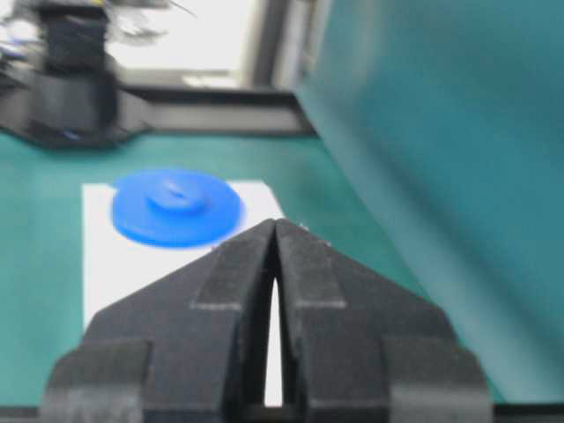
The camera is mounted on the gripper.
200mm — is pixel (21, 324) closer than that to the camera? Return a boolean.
false
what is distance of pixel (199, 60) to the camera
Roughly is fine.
1153mm
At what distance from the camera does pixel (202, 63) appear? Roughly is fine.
1156mm
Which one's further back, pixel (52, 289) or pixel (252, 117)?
pixel (252, 117)
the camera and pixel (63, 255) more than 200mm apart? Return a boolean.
true
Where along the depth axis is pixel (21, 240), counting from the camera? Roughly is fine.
448mm
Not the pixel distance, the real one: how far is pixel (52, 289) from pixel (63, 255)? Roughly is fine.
40mm
